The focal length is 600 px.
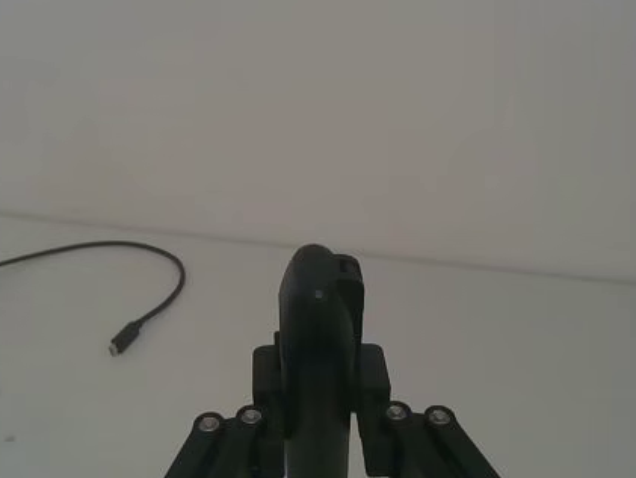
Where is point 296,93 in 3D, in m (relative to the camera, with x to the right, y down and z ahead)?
(-0.021, -0.142, 0.581)

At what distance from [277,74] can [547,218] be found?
1.034 feet

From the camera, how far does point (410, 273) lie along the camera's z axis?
596 mm

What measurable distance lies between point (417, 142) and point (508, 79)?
101mm

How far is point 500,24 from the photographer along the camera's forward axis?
0.540 m

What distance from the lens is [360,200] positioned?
0.631 m

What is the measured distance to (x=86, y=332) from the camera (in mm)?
458

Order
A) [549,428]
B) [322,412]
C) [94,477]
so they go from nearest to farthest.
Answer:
[322,412], [94,477], [549,428]

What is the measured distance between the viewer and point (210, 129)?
606 mm

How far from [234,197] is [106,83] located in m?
0.174

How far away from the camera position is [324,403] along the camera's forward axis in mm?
153

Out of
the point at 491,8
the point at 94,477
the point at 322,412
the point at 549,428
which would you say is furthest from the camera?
the point at 491,8

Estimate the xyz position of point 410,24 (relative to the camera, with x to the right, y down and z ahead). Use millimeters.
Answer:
(83, -194, 543)

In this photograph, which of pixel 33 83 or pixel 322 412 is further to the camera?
pixel 33 83

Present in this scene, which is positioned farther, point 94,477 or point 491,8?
point 491,8

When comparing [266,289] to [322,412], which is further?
[266,289]

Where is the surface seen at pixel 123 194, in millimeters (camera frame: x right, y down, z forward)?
(-216, -49, 650)

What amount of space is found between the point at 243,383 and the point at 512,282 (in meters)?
0.311

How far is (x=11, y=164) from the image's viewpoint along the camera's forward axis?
64.3 cm

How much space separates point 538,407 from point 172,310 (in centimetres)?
29.5

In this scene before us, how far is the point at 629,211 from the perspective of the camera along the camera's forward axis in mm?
617

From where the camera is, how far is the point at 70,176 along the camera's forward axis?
0.645 meters

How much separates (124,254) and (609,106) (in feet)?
1.587
